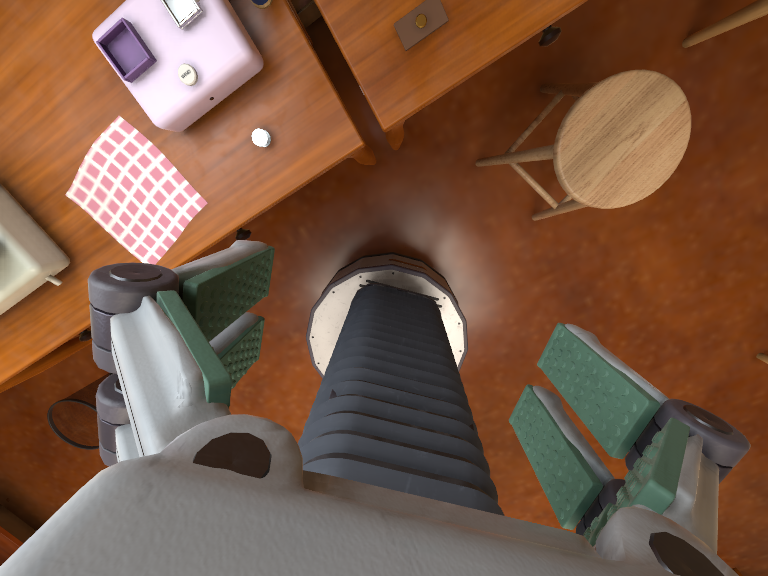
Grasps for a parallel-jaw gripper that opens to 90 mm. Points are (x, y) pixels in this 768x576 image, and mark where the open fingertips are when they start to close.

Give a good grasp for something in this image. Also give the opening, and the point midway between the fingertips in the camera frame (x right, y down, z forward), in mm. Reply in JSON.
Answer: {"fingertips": [[260, 154], [264, 122]], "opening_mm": 42, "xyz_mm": [-169, -208, 430]}

